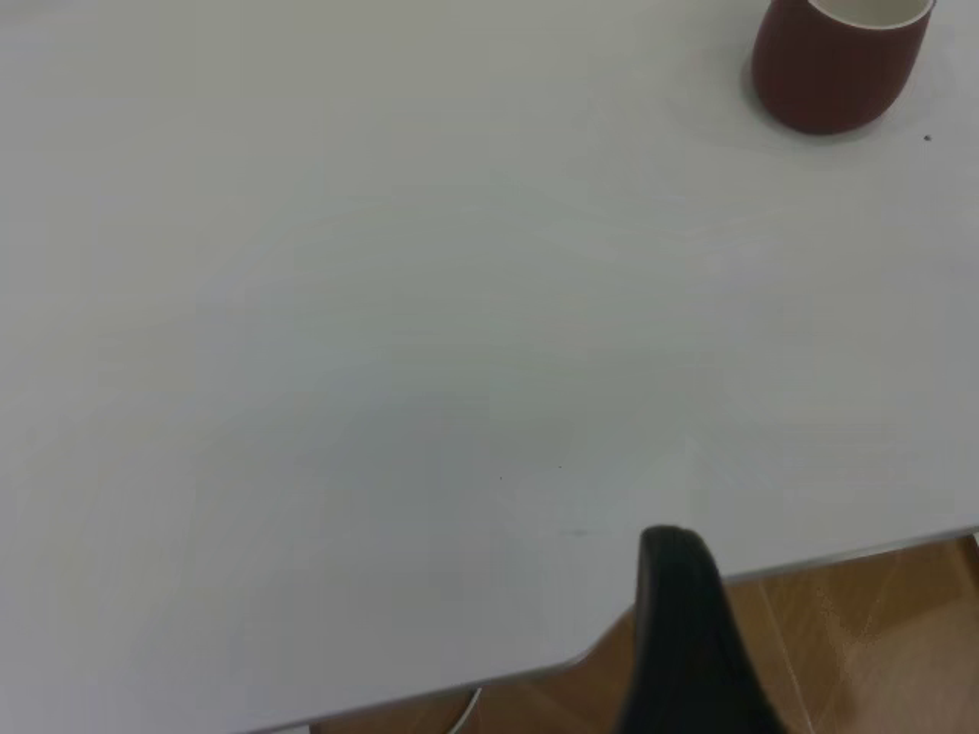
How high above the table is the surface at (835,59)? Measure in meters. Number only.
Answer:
0.066
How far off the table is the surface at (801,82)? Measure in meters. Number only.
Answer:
0.040
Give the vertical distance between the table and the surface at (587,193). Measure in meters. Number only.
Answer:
0.000
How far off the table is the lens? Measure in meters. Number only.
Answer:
0.475
